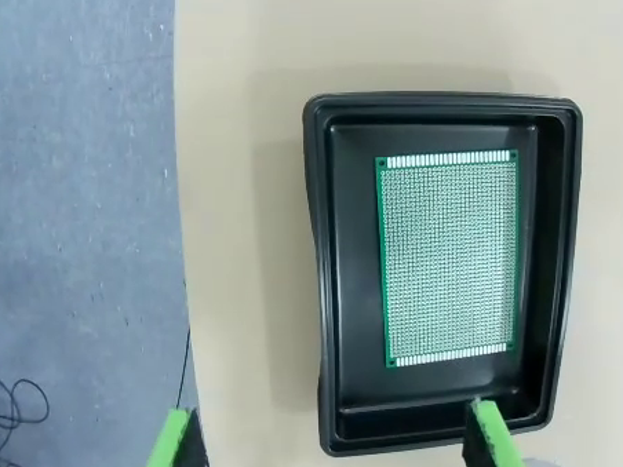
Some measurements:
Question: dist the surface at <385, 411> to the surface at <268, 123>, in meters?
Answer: Around 0.176 metres.

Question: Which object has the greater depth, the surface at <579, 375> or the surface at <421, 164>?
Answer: The surface at <579, 375> sits farther back.

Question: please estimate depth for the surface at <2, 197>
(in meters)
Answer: Its depth is about 1.082 metres.

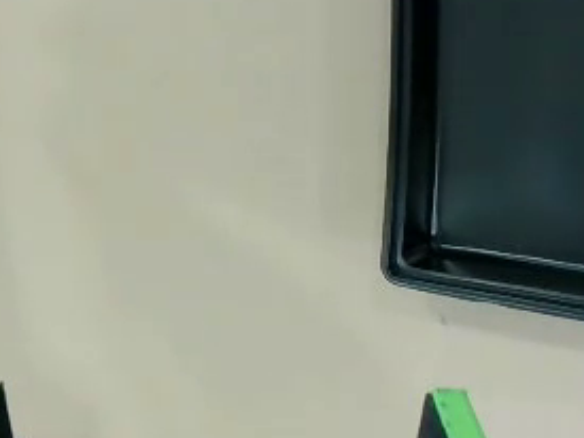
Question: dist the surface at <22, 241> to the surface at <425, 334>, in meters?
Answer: Around 0.319 metres.

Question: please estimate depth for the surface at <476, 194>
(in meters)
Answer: Its depth is about 0.346 metres.

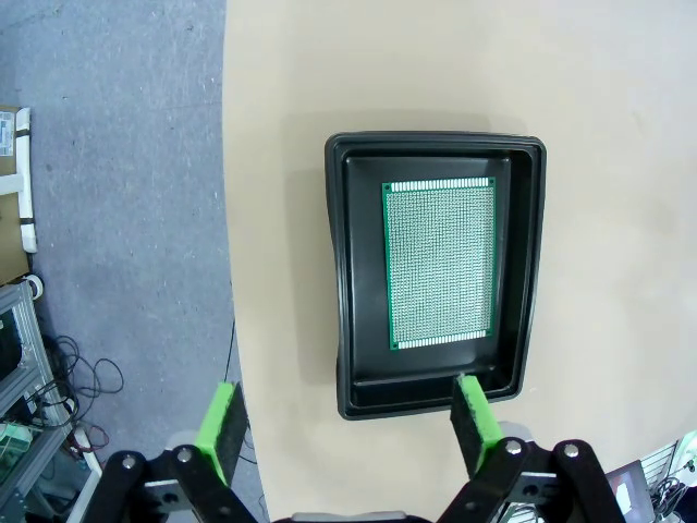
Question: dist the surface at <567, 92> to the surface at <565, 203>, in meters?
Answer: Around 0.086 metres.

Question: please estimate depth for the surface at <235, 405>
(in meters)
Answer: Its depth is about 0.124 metres.

